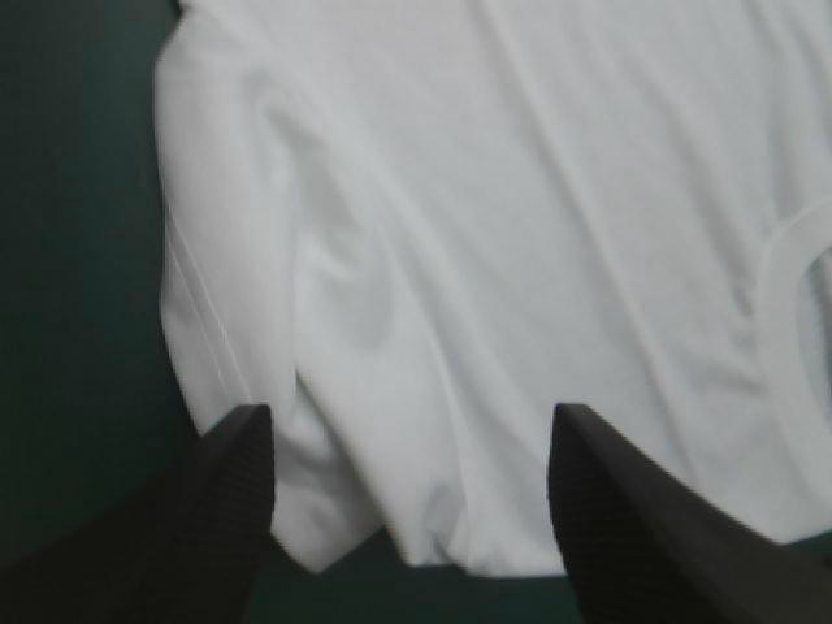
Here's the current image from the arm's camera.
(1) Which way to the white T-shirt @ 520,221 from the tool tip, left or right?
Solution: right
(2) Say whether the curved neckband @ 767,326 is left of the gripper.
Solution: No
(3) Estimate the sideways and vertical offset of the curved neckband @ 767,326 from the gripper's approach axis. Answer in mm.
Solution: right: 163; down: 53
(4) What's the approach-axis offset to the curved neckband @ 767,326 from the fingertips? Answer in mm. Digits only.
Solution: 167
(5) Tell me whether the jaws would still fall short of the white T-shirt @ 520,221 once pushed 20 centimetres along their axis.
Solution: No
